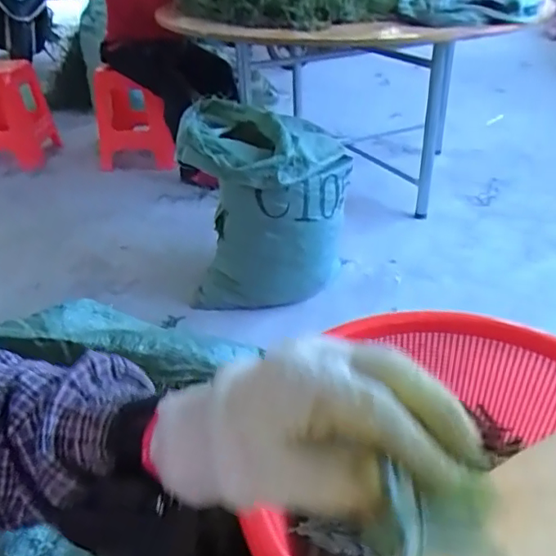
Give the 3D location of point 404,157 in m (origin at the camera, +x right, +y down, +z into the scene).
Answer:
(0.568, -0.542, 2.525)

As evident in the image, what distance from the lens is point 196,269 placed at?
194.6 centimetres

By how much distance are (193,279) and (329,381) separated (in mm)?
1658

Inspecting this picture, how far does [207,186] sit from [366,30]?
3.189ft

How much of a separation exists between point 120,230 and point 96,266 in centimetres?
22.8

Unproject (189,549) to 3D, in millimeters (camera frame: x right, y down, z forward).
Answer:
(-104, 320, 661)

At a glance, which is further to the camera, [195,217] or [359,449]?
[195,217]

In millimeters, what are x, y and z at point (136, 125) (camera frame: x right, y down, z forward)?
(-629, -680, 2505)

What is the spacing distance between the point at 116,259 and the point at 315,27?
104.4 centimetres

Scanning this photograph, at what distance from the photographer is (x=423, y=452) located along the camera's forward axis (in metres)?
0.24

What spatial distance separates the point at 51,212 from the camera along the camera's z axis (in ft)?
7.76

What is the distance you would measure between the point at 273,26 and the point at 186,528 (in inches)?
52.00

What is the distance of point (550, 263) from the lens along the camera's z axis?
5.833 feet

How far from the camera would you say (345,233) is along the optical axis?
2.01 meters

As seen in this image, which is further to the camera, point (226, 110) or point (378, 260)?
point (378, 260)

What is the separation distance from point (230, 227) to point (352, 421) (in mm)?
1386

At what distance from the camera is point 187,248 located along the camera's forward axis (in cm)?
207.5

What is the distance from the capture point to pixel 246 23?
1622 millimetres

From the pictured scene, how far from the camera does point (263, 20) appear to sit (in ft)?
5.13

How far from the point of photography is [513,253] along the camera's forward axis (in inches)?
69.97

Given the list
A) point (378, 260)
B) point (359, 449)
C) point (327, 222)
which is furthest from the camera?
point (378, 260)

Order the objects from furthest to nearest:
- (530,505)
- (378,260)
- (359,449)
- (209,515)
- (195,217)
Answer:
(195,217), (378,260), (209,515), (530,505), (359,449)

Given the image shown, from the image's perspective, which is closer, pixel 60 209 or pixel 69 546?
pixel 69 546
